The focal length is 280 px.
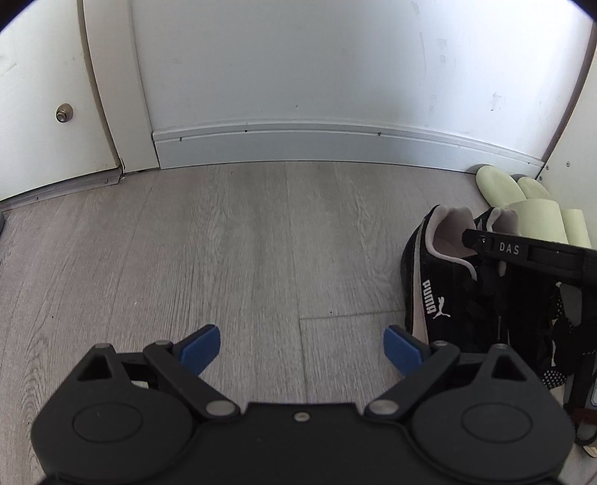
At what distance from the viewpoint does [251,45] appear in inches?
10.27

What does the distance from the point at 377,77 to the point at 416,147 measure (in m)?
0.137

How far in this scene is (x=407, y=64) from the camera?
0.953 feet

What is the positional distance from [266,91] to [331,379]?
350mm

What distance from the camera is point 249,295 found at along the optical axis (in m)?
0.271

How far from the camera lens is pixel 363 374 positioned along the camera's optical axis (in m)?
0.234

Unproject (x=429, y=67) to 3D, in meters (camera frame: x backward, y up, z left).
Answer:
(-0.292, 0.273, -0.175)

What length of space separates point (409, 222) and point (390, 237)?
0.140 feet

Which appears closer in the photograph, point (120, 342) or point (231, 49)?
point (120, 342)

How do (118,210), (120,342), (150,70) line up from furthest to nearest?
1. (118,210)
2. (150,70)
3. (120,342)

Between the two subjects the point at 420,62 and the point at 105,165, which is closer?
the point at 420,62

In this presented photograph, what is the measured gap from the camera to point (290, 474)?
4.0 centimetres

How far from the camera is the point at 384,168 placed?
41.5 cm

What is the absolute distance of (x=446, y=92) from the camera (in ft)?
1.058

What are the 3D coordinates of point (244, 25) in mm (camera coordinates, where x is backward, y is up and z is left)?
(-237, 282, 72)

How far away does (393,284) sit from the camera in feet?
0.957

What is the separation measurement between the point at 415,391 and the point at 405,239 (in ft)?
0.946

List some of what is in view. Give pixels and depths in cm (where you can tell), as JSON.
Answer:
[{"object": "white baseboard", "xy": [336, 144], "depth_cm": 38.7}, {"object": "door", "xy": [45, 123]}, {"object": "black Puma sneakers", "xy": [440, 284]}]
